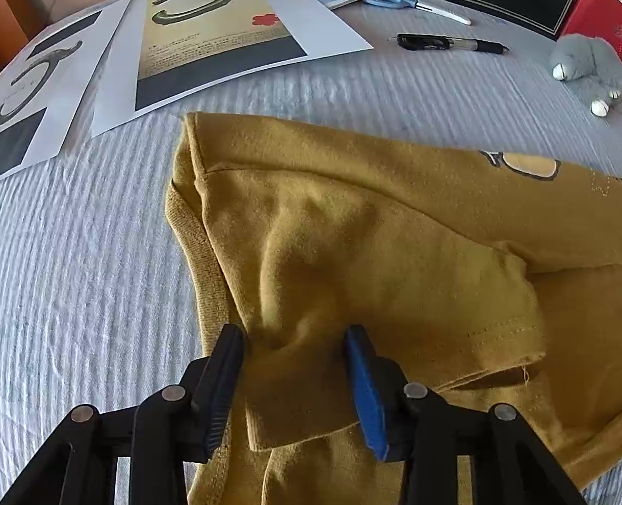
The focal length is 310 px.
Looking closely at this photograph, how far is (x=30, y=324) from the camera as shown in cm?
12.4

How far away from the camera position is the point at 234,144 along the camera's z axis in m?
0.144

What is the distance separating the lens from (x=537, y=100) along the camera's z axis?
205 millimetres

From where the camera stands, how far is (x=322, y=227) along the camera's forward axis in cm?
13.4

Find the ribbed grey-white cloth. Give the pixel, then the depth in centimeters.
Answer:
(38, 290), 13.1 centimeters

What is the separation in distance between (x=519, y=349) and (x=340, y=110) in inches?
6.38

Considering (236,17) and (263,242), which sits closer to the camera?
(263,242)

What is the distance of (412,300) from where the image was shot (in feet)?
0.417

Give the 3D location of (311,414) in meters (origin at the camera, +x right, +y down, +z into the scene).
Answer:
(0.001, 0.058, 0.103)

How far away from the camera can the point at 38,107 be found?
7.40 inches

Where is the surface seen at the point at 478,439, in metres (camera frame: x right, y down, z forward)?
(0.046, 0.050, 0.065)

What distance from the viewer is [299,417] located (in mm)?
102

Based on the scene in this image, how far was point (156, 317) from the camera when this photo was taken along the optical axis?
13.2cm

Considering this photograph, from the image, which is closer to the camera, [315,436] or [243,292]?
[315,436]

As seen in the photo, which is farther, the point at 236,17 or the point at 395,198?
the point at 236,17

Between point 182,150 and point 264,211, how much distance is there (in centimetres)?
5.5

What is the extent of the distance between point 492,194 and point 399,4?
0.242 metres

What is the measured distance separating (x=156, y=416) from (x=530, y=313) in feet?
0.479
